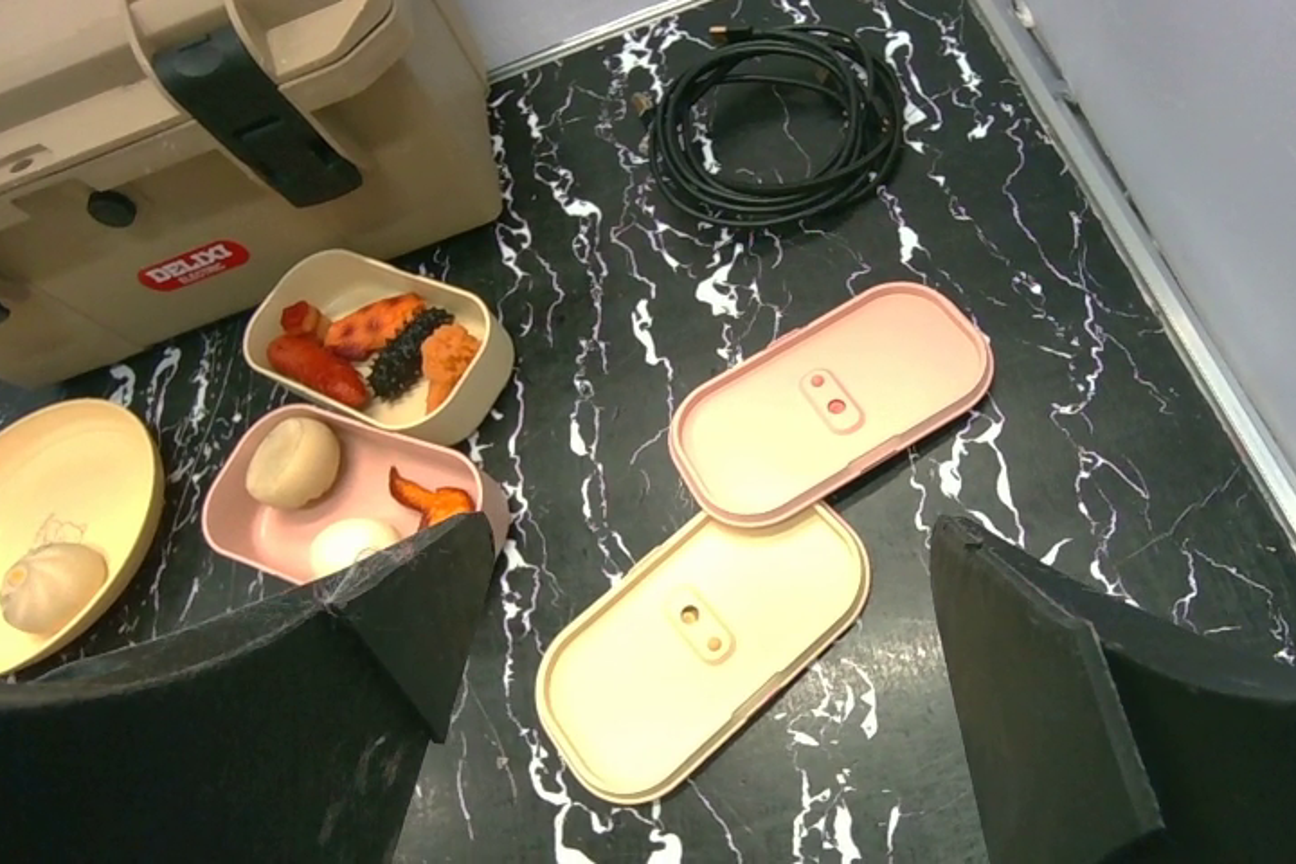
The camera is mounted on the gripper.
Please, the length of the pink lid?

It's about 0.187 m long.

In terms of depth, which comes first from the camera: the yellow plate at (72, 481) or the pink lid?

It looks like the pink lid is nearer.

How far do you reckon the yellow plate at (72, 481) is from the white egg at (348, 531)?

Estimated: 0.288 m.

